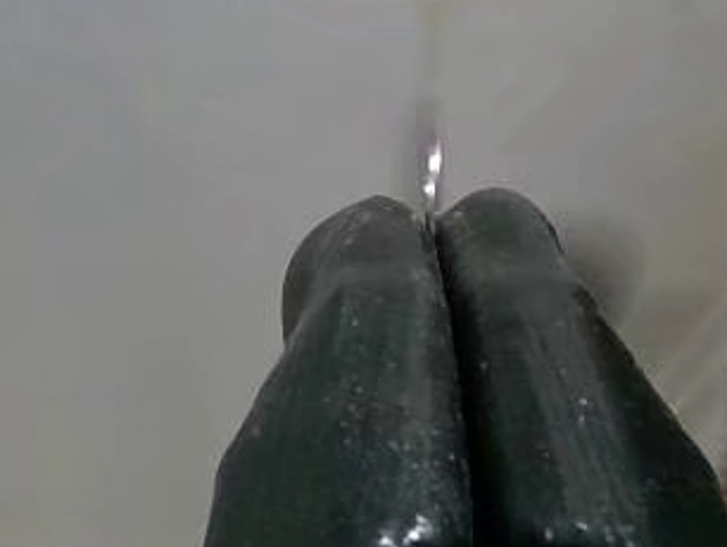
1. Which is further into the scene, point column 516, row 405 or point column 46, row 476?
Point column 46, row 476.
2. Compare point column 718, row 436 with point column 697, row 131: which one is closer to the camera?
Point column 697, row 131.
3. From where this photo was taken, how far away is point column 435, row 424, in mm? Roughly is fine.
~64 mm.
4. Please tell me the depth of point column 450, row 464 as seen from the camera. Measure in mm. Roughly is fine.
~62 mm.
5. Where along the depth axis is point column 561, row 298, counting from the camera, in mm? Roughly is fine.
~75 mm.
